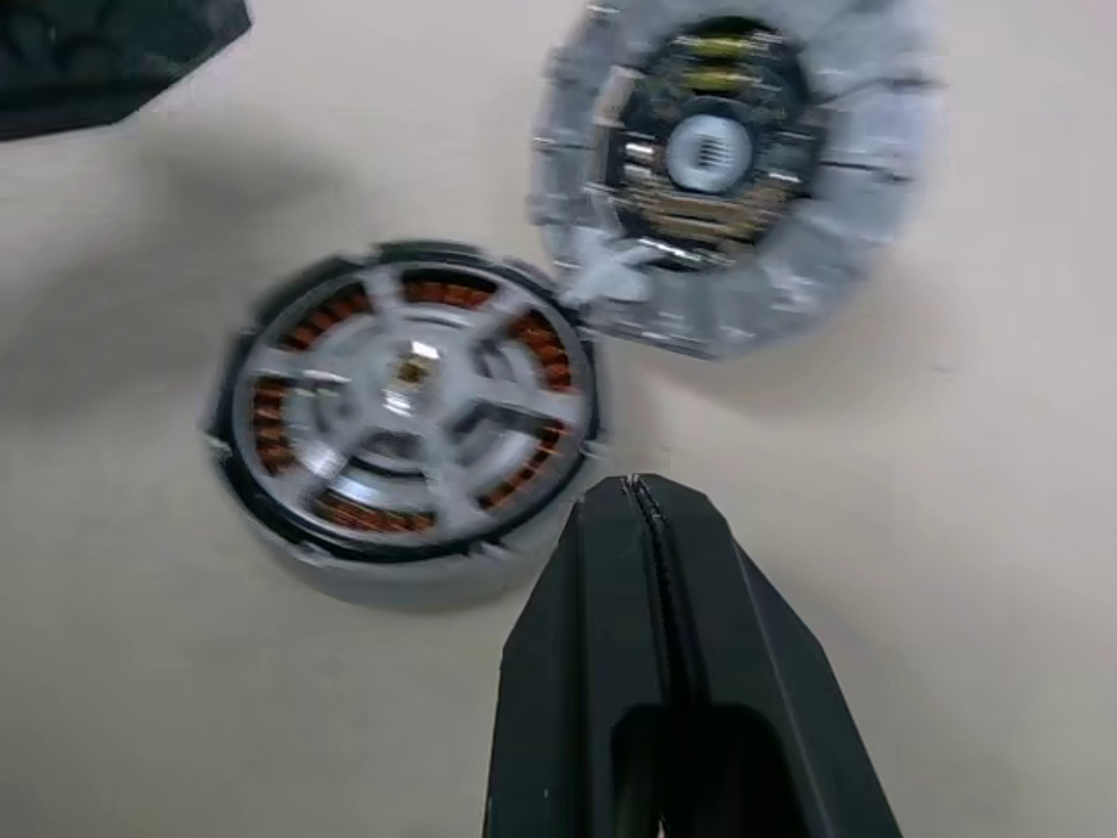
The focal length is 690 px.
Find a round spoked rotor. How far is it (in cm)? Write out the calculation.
Position in the image: (409, 409)
Opposite edges: (215, 422), (594, 383)
Size in pixels = sqrt((594 - 215)^2 + (422 - 383)^2) = 381 px
True size: about 8.7 cm
Depth = focal length * true size / size in pixels = 690 * 8.7 / 381 = 15.8 cm
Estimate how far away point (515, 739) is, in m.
0.058
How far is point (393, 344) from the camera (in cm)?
16.7
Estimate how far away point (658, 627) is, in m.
0.067
